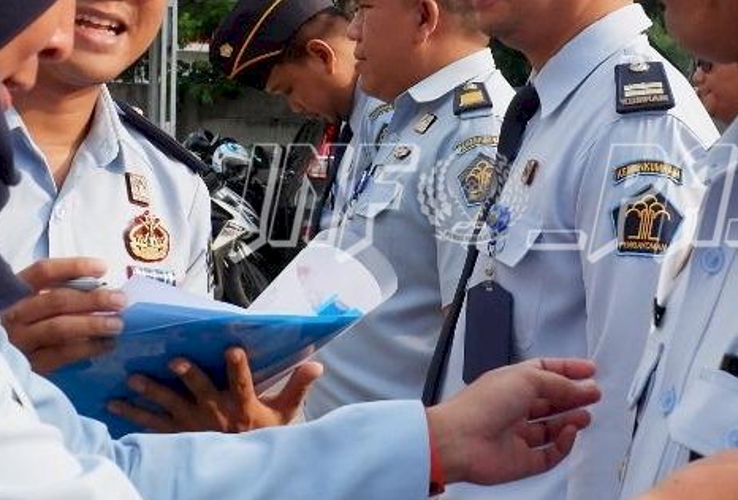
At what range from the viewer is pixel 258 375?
2.68 m

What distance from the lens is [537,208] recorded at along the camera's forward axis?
3957 millimetres

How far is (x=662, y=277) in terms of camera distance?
8.50ft

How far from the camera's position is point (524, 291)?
394cm

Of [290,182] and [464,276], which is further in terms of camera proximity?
[290,182]

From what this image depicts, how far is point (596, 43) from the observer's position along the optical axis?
422 centimetres

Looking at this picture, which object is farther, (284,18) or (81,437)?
(284,18)

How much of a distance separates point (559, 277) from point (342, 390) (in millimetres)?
1381

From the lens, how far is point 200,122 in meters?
18.3

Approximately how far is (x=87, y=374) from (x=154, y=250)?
1292 millimetres

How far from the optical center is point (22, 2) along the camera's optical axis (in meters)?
1.75

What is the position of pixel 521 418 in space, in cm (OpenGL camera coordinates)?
(20, -22, -239)

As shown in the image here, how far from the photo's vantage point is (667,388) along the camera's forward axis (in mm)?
2204

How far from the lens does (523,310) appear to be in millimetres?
3930

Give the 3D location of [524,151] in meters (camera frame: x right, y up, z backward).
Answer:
(0.37, 0.23, -4.17)

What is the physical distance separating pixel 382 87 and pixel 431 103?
358 mm

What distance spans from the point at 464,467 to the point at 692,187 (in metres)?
1.42

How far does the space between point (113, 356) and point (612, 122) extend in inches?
62.9

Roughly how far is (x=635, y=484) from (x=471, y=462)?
0.23 meters

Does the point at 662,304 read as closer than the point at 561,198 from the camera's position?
Yes

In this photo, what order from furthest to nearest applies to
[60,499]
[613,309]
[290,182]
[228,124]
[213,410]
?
[228,124], [290,182], [613,309], [213,410], [60,499]

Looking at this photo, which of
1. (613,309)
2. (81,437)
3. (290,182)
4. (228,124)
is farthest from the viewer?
(228,124)

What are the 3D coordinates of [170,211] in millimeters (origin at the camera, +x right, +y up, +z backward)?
(-454, 89, -4071)
